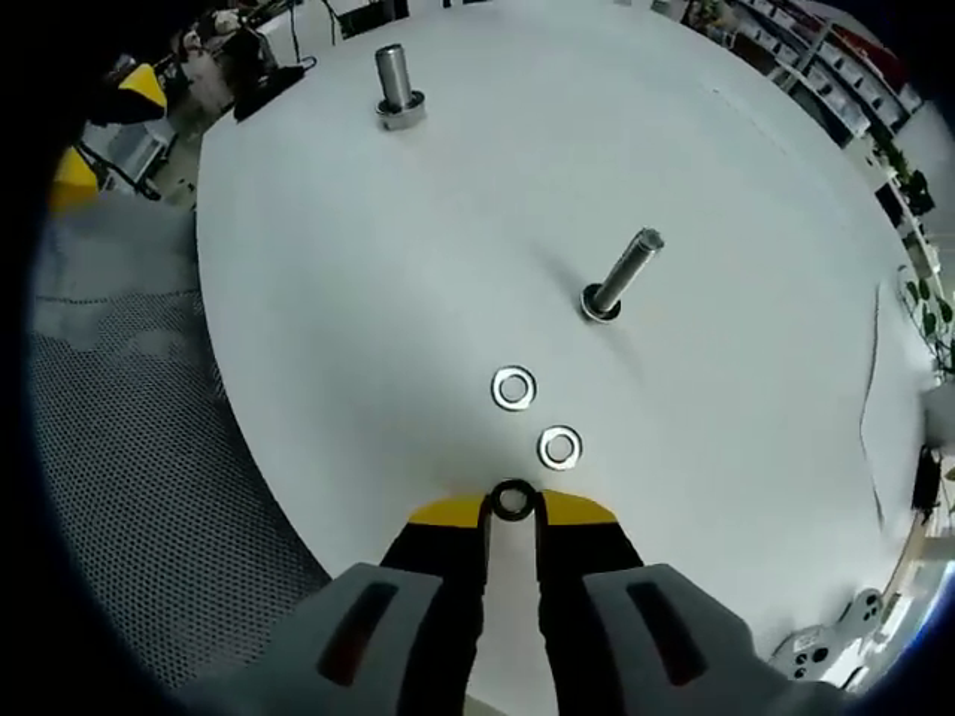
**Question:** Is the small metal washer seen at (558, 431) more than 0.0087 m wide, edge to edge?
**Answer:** Yes.

